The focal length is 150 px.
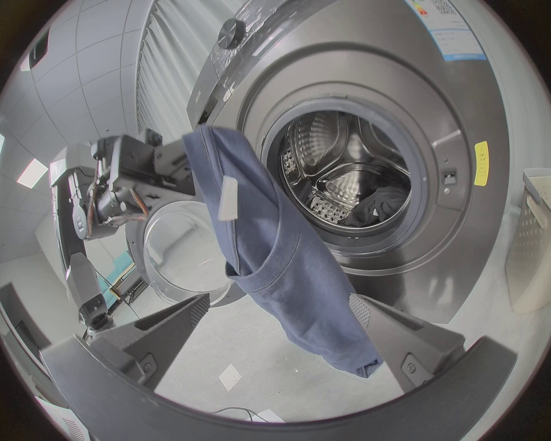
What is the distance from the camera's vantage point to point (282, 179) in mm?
395

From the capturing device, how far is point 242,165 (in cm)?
12.0

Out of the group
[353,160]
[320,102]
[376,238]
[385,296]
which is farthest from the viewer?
[353,160]

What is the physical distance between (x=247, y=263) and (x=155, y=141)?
18.6cm

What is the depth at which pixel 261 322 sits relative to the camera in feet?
1.963

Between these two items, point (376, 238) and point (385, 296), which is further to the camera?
point (385, 296)

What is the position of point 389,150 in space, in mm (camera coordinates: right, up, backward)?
(336, 207, -353)

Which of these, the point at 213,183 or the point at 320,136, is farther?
the point at 320,136

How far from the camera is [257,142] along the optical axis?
0.295 meters

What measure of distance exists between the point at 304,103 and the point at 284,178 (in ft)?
0.745

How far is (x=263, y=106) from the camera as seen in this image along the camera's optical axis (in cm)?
22.6

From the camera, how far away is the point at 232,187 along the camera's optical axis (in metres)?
0.114

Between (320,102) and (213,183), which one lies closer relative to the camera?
(213,183)

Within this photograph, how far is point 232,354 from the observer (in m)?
0.500

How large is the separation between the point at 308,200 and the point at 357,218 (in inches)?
10.15

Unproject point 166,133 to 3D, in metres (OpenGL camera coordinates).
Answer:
(-1.544, 1.227, -1.619)

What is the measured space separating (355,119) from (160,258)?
704mm

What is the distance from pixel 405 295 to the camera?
26.5 cm

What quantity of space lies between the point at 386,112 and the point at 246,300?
913mm

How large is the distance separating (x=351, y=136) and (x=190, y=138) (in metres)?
0.460

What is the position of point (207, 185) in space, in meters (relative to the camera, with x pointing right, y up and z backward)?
(-0.059, 0.030, -0.120)

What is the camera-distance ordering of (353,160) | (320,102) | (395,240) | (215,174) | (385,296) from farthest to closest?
(353,160)
(385,296)
(395,240)
(320,102)
(215,174)

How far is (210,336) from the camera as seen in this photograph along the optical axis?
2.088 feet
